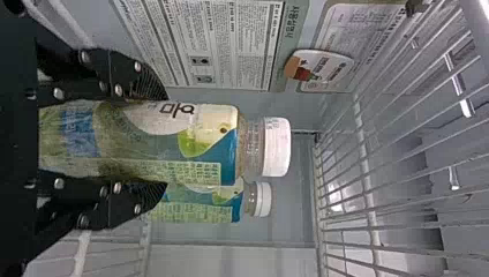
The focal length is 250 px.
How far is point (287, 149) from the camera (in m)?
0.15
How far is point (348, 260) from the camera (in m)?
0.29
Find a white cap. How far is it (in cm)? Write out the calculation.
Pixel: (277, 146)
Opposite edges: (275, 176), (278, 117)
Size in pixels = sqrt((278 - 275)**2 + (176 - 117)**2) = 59 px
True size ~ 3.7 cm
Depth = focal length * true size / size in pixels = 250 * 3.7 / 59 = 15.7 cm
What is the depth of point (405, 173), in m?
0.44
